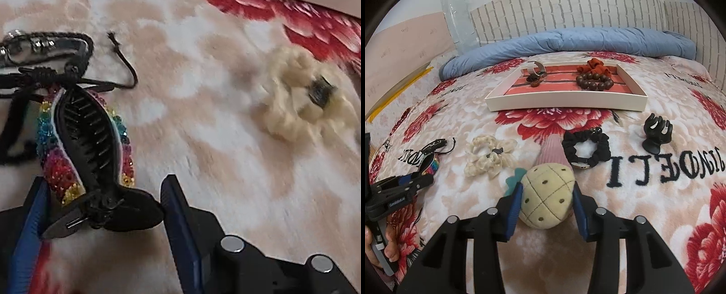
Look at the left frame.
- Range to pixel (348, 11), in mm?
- 292 mm
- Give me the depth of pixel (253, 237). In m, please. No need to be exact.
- 0.14 m
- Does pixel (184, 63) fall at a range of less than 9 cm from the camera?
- no
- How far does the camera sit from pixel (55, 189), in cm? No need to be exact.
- 11 cm
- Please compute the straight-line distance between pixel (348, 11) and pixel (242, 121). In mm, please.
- 233 mm
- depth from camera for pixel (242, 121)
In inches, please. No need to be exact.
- 7 in
